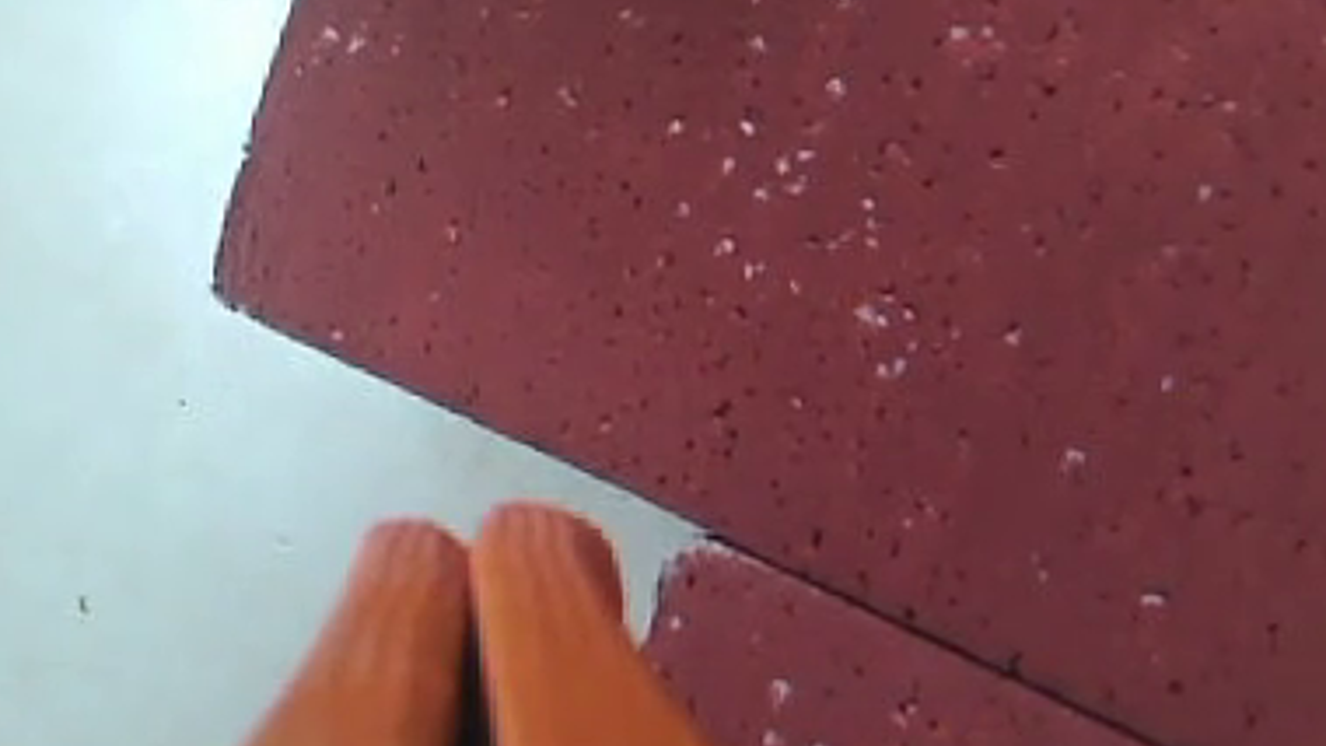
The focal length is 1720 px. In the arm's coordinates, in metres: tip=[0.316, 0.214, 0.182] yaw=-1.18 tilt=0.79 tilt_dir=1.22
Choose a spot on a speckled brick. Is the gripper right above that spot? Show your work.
Speckled brick: at (1075, 243)
Spot straight below the gripper: (1098, 554)
Offset right in the picture ≈ -0.001 m
Offset up in the picture ≈ 0.044 m
Picture right, in the arm's axes = (cos(yaw), sin(yaw)) = (cos(-1.18), sin(-1.18)) = (0.381, -0.925)
Picture up, in the arm's axes = (-sin(yaw), cos(yaw)) = (0.925, 0.381)
Move = offset right × picture right + offset up × picture up = -0.001 × (0.381, -0.925) + 0.044 × (0.925, 0.381) = (0.040, 0.018) m
Target = tip + move = (0.316, 0.214) + (0.040, 0.018) = (0.356, 0.232) m
Distance to move = √(0.040² + 0.018²) = 0.044 m
Lined up (within 0.02 m)? 0.044 ≥ 0.02, so no
